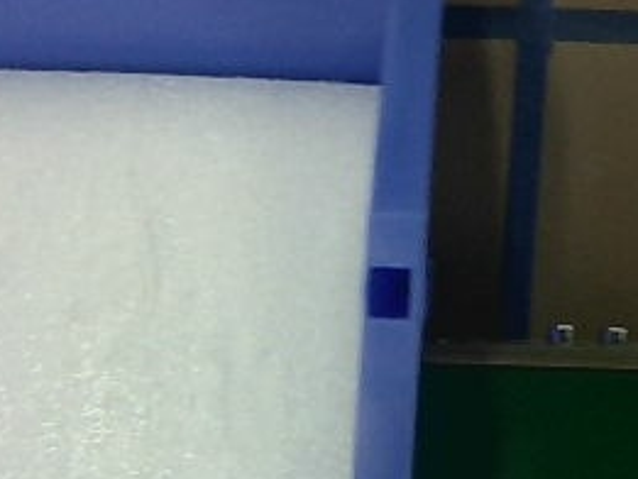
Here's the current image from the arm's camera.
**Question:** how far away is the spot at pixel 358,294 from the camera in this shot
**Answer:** 0.34 m.

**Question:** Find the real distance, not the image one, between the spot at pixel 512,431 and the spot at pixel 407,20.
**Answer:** 0.11 m.

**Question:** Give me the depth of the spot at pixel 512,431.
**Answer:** 0.31 m.

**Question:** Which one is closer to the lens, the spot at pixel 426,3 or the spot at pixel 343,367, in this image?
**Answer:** The spot at pixel 426,3.

